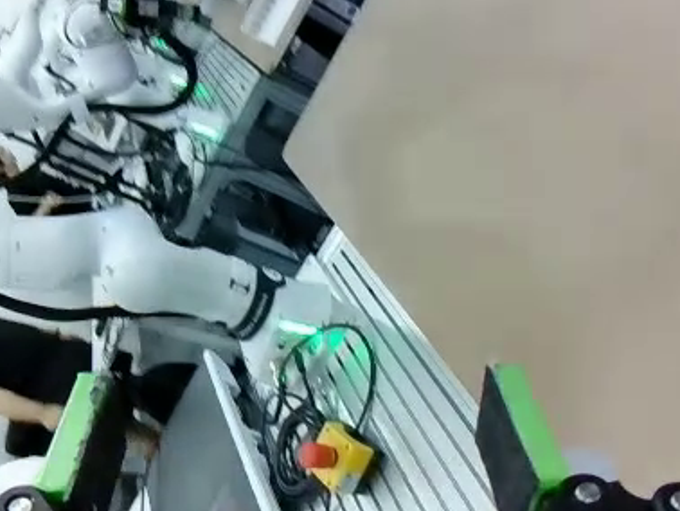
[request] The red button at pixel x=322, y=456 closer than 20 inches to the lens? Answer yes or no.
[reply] No
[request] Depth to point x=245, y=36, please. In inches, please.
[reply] 86.0
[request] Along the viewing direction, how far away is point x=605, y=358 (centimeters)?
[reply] 48.8
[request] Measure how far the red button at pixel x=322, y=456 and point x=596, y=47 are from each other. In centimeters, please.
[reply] 61.0
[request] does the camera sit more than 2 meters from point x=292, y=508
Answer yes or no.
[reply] No
